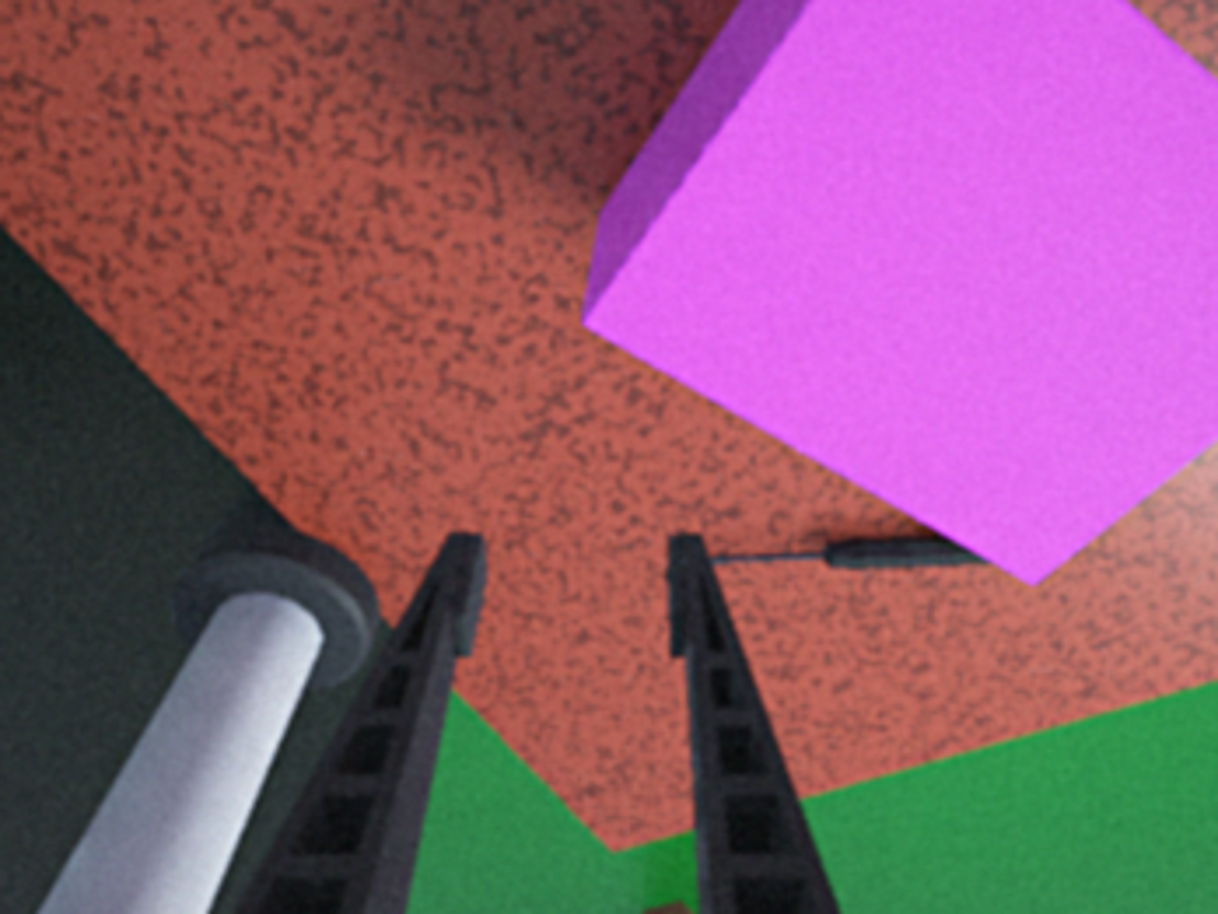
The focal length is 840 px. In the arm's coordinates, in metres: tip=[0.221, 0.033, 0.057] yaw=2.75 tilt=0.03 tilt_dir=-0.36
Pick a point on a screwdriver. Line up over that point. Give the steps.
Screwdriver: at (880, 555)
Going straight down, the gripper lands at: (608, 301)
Gap right in the picture ≈ 0.111 m
Gap up in the picture ≈ -0.156 m
Picture right, in the arm's axes = (cos(yaw), sin(yaw)) = (cos(2.75), sin(2.75)) = (-0.924, 0.382)
Picture up, in the arm's axes = (-sin(yaw), cos(yaw)) = (-0.382, -0.924)
Move = gap right * picture right + gap up * picture up = 0.111 * (-0.924, 0.382) + (-0.156) * (-0.382, -0.924) = (-0.043, 0.187) m
Target = tip + move = (0.221, 0.033) + (-0.043, 0.187) = (0.178, 0.220) m
Distance to move = sqrt((-0.043)^2 + 0.187^2) = 0.192 m
Lined up before the move (within 0.02 m)? 0.192 >= 0.02, so no
